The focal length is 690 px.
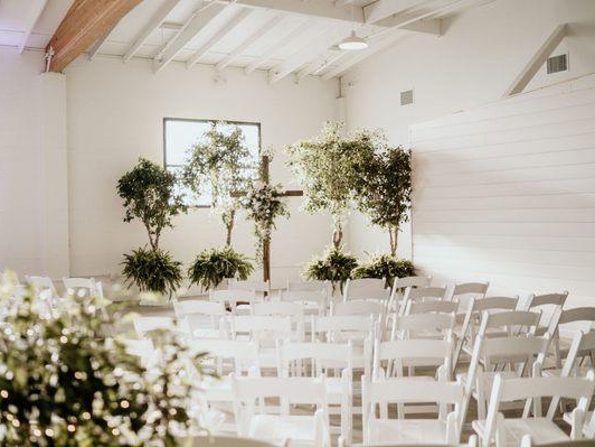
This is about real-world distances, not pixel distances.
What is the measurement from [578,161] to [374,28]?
4826 mm

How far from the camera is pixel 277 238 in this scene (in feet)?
46.0

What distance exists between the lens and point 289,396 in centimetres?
281

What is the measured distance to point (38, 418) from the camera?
1.47 meters

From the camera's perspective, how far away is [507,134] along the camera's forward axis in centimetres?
850

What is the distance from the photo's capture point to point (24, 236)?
1142 cm

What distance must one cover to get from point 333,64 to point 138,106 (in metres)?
4.06

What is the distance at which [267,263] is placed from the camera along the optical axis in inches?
377

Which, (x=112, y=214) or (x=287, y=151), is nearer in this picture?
(x=287, y=151)

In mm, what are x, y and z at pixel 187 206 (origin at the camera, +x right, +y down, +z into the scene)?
(-1932, -294, 11993)

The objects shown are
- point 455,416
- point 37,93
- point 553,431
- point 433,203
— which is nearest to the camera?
point 455,416

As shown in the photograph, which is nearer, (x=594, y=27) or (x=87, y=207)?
(x=594, y=27)

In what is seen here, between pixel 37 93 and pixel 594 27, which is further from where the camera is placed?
pixel 37 93

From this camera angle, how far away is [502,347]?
3.50 meters

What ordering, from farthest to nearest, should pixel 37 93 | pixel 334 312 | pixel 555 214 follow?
pixel 37 93
pixel 555 214
pixel 334 312

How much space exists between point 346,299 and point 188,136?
7630 millimetres

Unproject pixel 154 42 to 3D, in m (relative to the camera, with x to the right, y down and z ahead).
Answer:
(-2.50, -3.17, 11.97)

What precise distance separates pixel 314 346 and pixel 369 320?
93 cm

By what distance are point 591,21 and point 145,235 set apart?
26.4 ft

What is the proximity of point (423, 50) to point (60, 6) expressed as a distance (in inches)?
240

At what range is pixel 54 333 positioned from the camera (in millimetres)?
1525

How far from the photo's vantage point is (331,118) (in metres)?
14.7

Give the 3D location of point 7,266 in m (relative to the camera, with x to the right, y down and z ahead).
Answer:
(-4.81, 0.71, 11.30)
